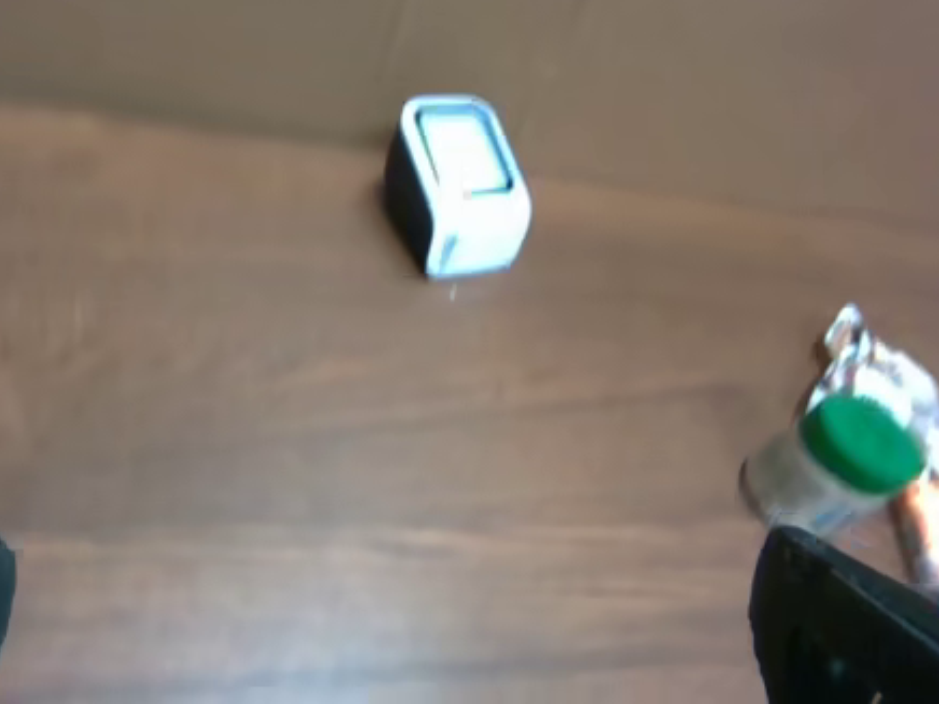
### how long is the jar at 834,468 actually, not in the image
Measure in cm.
10.2 cm

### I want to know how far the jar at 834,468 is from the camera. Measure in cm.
42.4 cm

